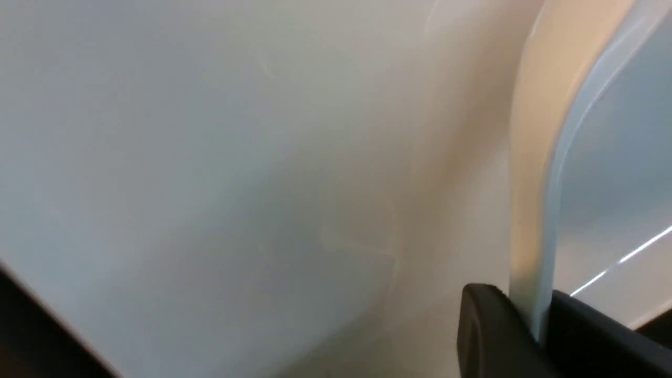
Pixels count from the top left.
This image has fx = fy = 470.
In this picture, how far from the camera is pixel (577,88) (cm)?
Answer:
Approx. 13.0 cm
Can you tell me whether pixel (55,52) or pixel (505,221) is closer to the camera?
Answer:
Pixel (55,52)
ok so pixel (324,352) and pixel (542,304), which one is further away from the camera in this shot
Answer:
Pixel (324,352)
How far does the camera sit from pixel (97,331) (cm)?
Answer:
Approx. 13.7 cm
